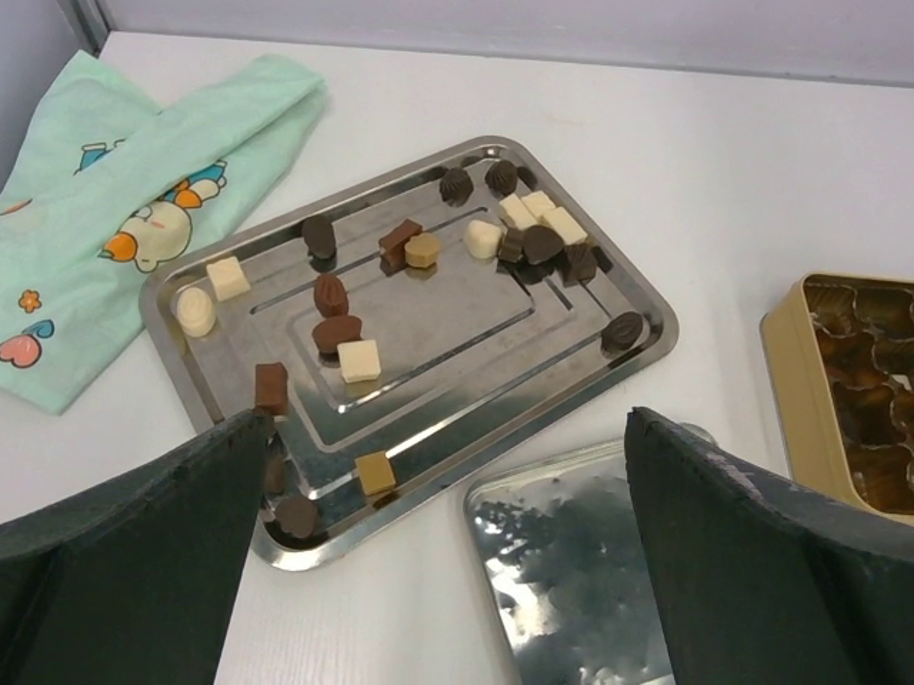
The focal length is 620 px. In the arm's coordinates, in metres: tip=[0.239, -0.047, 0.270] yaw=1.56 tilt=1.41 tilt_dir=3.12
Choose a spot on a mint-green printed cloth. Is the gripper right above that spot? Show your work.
Mint-green printed cloth: at (16, 300)
Where the gripper would land: (424, 592)
Gap right in the image: about -0.288 m
Gap up in the image: about 0.184 m
Image right, in the arm's axes = (cos(yaw), sin(yaw)) = (cos(1.56), sin(1.56)) = (0.011, 1.000)
Image up, in the arm's axes = (-sin(yaw), cos(yaw)) = (-1.000, 0.011)
Move = gap right * image right + gap up * image up = -0.288 * (0.011, 1.000) + 0.184 * (-1.000, 0.011) = (-0.187, -0.286) m
Goal = tip + move = (0.239, -0.047) + (-0.187, -0.286) = (0.052, -0.333) m
Distance to move = sqrt((-0.187)^2 + (-0.286)^2) = 0.342 m
Lined up (within 0.02 m)? 0.342 >= 0.02, so no
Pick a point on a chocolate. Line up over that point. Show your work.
Chocolate: at (339, 328)
Where the gripper would land: (424, 592)
Gap right in the image: about -0.065 m
Gap up in the image: about 0.176 m
Image right, in the arm's axes = (cos(yaw), sin(yaw)) = (cos(1.56), sin(1.56)) = (0.011, 1.000)
Image up, in the arm's axes = (-sin(yaw), cos(yaw)) = (-1.000, 0.011)
Move = gap right * image right + gap up * image up = -0.065 * (0.011, 1.000) + 0.176 * (-1.000, 0.011) = (-0.177, -0.063) m
Goal = tip + move = (0.239, -0.047) + (-0.177, -0.063) = (0.062, -0.110) m
Distance to move = sqrt((-0.177)^2 + (-0.063)^2) = 0.188 m
Lined up to begin with (within 0.02 m)? 0.188 >= 0.02, so no
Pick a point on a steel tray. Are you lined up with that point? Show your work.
Steel tray: at (494, 363)
Where the gripper would land: (424, 592)
Gap right in the image: about 0.049 m
Gap up in the image: about 0.160 m
Image right, in the arm's axes = (cos(yaw), sin(yaw)) = (cos(1.56), sin(1.56)) = (0.011, 1.000)
Image up, in the arm's axes = (-sin(yaw), cos(yaw)) = (-1.000, 0.011)
Move = gap right * image right + gap up * image up = 0.049 * (0.011, 1.000) + 0.160 * (-1.000, 0.011) = (-0.159, 0.051) m
Goal = tip + move = (0.239, -0.047) + (-0.159, 0.051) = (0.080, 0.004) m
Distance to move = sqrt((-0.159)^2 + 0.051^2) = 0.167 m
Lined up (within 0.02 m)? 0.167 >= 0.02, so no
